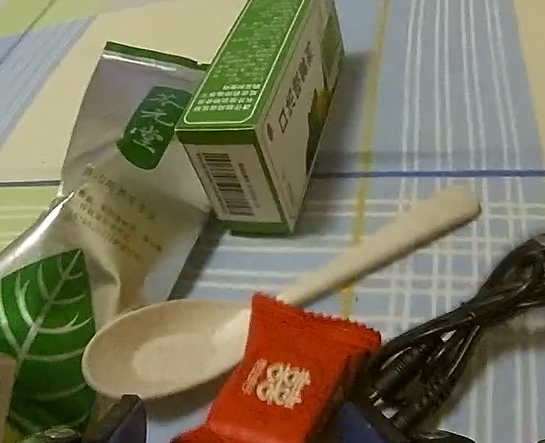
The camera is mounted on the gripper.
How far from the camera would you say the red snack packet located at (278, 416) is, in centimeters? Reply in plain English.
The camera sees the red snack packet located at (278, 416) at a depth of 15.3cm.
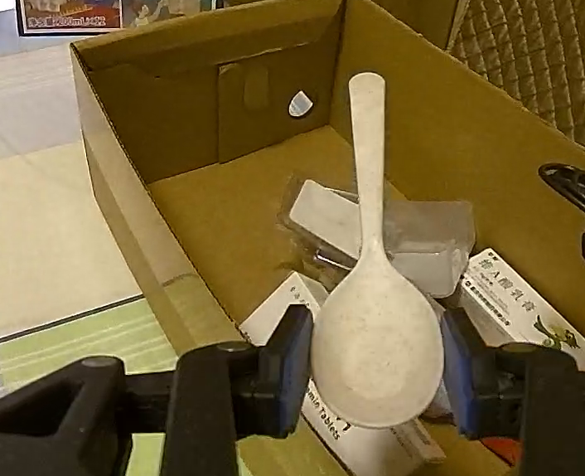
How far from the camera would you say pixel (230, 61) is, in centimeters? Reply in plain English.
The camera sees pixel (230, 61) at a depth of 42.2cm.
